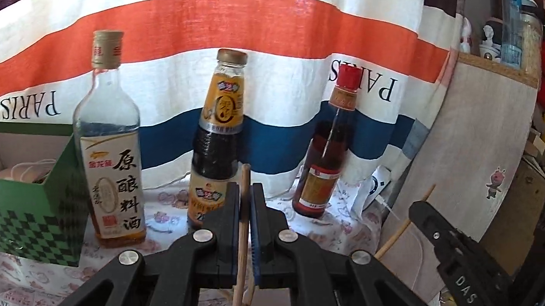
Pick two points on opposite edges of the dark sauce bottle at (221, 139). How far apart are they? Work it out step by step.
Physical span ~ 5.1 cm
Endpoints: (195, 137), (238, 141)
Span in the image = sqrt((238 - 195)**2 + (141 - 137)**2) = 43 px
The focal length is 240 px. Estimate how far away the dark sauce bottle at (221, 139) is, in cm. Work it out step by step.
Distance = focal length * physical span / span in the image = 240 * 5.1 / 43 = 28.5 cm
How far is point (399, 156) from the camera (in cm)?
36.4
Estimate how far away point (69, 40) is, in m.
0.208
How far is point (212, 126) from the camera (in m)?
0.260
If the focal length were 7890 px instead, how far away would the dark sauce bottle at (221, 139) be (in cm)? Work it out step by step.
Distance = focal length * physical span / span in the image = 7890 * 5.1 / 43 = 935.8 cm
